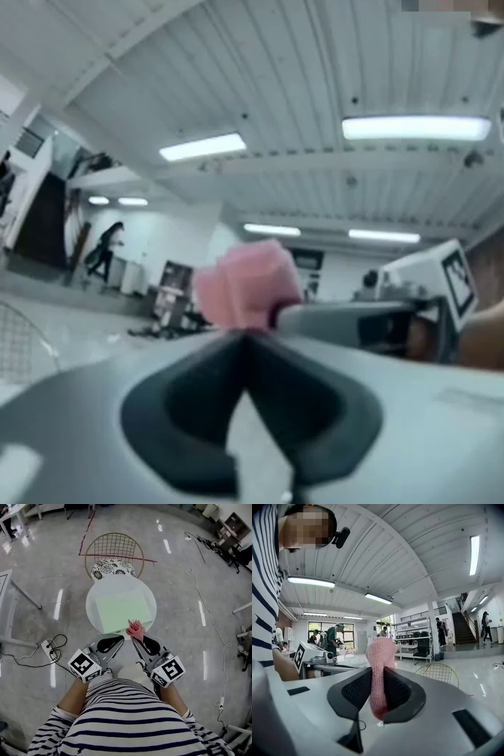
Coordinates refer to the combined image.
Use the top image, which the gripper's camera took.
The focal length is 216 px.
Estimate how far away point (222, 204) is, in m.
4.600
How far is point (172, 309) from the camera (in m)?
3.611
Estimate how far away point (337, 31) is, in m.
1.190
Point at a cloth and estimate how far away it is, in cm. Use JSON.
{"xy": [247, 285], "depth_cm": 14.0}
